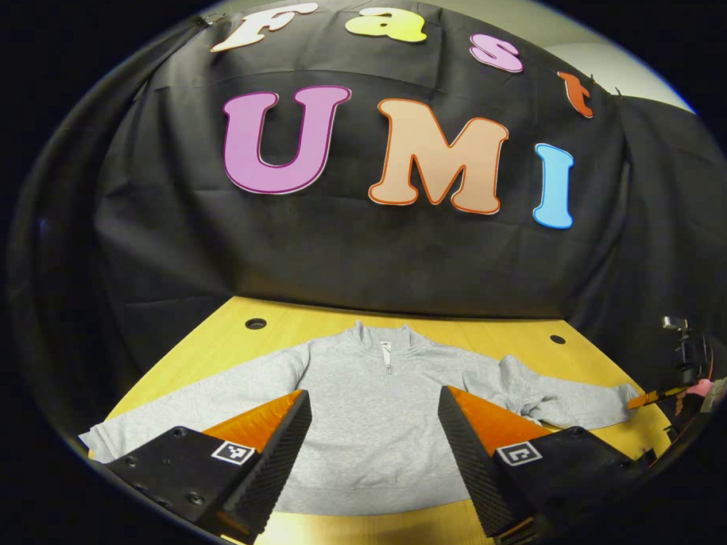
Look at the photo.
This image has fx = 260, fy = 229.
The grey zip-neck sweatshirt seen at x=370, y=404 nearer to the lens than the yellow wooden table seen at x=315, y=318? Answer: Yes
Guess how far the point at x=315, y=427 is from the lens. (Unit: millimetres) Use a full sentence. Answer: The camera sees the point at x=315, y=427 at a depth of 286 mm.
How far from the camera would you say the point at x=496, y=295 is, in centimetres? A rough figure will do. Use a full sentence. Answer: The point at x=496, y=295 has a depth from the camera of 60 cm.
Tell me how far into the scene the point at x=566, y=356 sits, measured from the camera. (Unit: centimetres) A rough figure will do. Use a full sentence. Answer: The camera sees the point at x=566, y=356 at a depth of 44 cm.
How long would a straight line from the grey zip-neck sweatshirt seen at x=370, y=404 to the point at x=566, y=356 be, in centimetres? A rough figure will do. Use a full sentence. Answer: A string stretched from the grey zip-neck sweatshirt seen at x=370, y=404 to the point at x=566, y=356 would measure 49 cm.
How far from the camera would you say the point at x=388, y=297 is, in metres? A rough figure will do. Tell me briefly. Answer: The point at x=388, y=297 is at a depth of 0.62 m.
